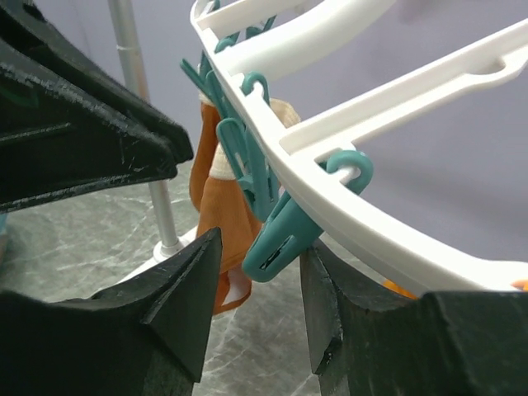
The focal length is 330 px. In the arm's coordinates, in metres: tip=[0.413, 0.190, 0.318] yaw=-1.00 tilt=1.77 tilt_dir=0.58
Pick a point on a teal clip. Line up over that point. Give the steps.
Teal clip: at (289, 231)
Where the gripper would land: (258, 236)
Error right in the picture ≈ 0.012 m
Error up in the picture ≈ -0.020 m
Picture right, in the arm's axes = (cos(yaw), sin(yaw)) = (cos(-1.00), sin(-1.00)) = (0.540, -0.841)
Picture up, in the arm's axes = (-sin(yaw), cos(yaw)) = (0.841, 0.540)
Move = error right * picture right + error up * picture up = 0.012 * (0.540, -0.841) + (-0.020) * (0.841, 0.540) = (-0.010, -0.021) m
Target = tip + move = (0.413, 0.190) + (-0.010, -0.021) = (0.403, 0.169) m
Length of the move = sqrt((-0.010)^2 + (-0.021)^2) = 0.023 m
Lined up already (within 0.02 m)? 0.023 >= 0.02, so no
